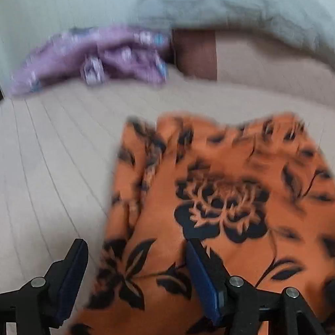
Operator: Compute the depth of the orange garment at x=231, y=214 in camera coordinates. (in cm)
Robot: Approx. 13.5 cm
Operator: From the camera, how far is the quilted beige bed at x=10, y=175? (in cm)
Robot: Approx. 22.7 cm
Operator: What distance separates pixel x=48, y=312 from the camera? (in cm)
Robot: Approx. 5.1 cm
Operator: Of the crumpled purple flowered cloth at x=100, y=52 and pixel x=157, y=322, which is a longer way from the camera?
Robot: The crumpled purple flowered cloth at x=100, y=52
